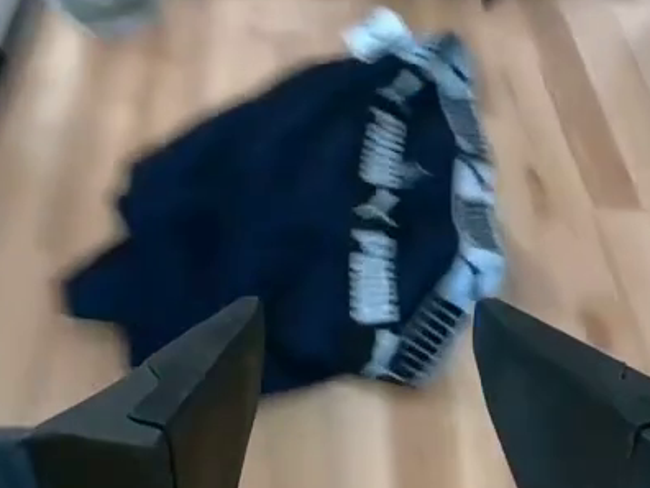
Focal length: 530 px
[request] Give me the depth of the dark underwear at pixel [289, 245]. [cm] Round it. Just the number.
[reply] 37
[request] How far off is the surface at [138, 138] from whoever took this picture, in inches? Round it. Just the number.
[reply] 18
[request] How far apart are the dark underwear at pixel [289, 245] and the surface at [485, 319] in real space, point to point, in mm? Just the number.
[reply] 278
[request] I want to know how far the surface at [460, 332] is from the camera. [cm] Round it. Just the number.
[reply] 36
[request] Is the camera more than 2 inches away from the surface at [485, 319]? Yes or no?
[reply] Yes.
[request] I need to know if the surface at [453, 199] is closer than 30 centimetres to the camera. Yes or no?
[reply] No.
